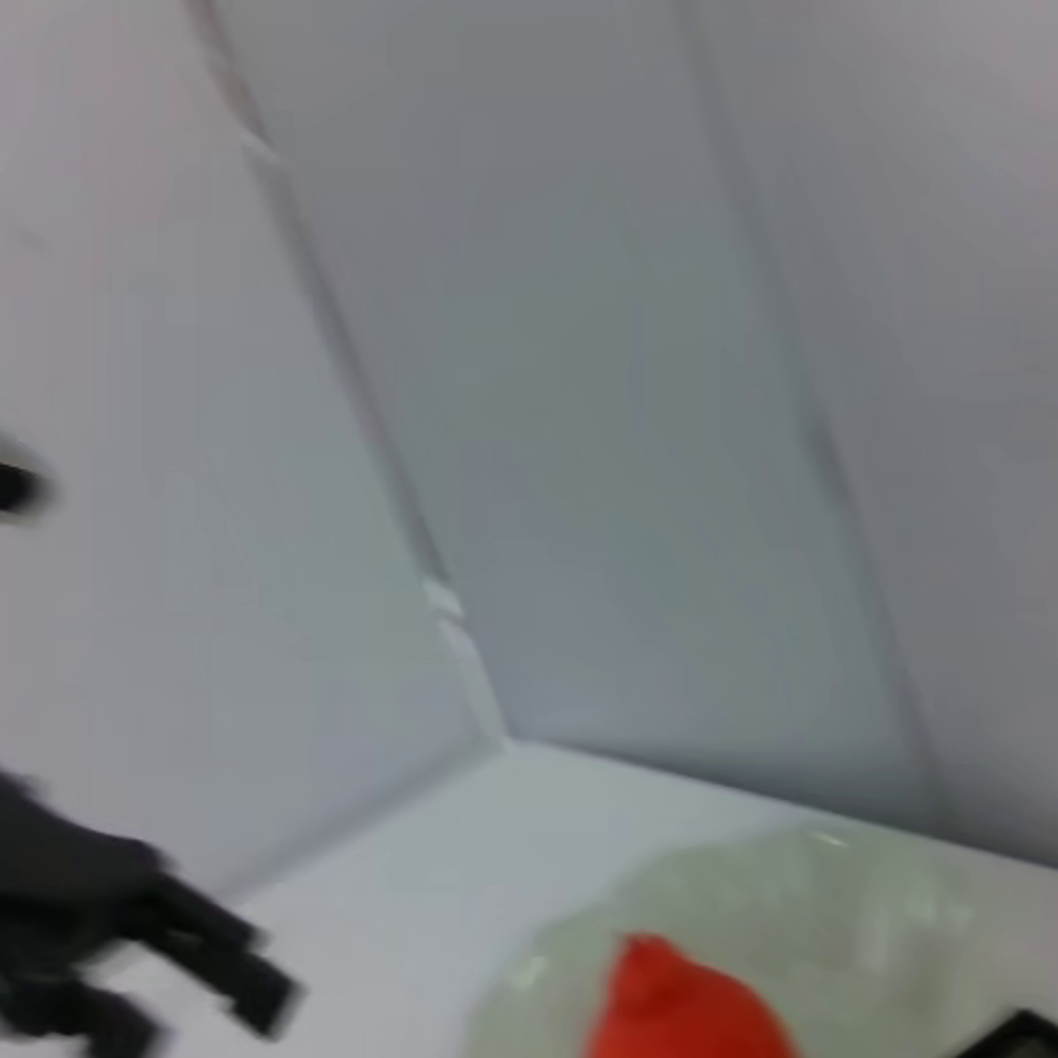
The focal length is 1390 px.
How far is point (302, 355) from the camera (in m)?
0.982
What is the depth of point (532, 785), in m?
0.926
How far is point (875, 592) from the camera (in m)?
0.688
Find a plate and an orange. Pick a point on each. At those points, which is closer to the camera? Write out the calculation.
Plate: at (884, 923), depth ≈ 61.1 cm
Orange: at (688, 1038), depth ≈ 49.5 cm
Depths: 49.5 < 61.1
Closer: orange
